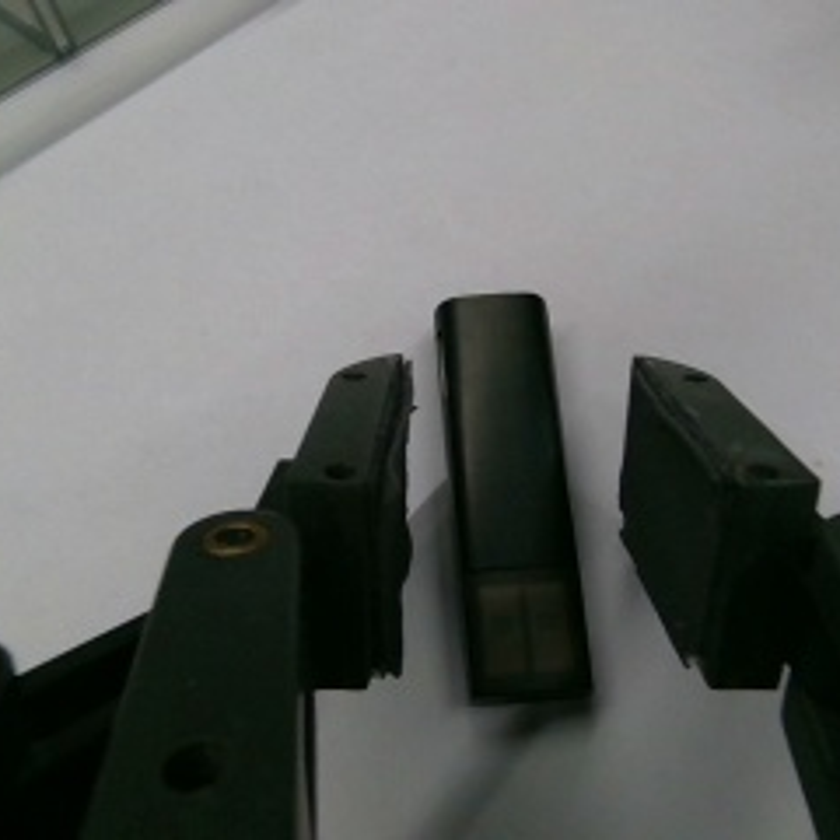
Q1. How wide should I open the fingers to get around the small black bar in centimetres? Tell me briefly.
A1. About 1.6 centimetres, judging by the image.

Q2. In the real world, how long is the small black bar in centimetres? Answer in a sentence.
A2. It comes to about 6.1 centimetres.

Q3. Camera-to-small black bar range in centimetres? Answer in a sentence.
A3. The small black bar sits about 10.8 centimetres away.

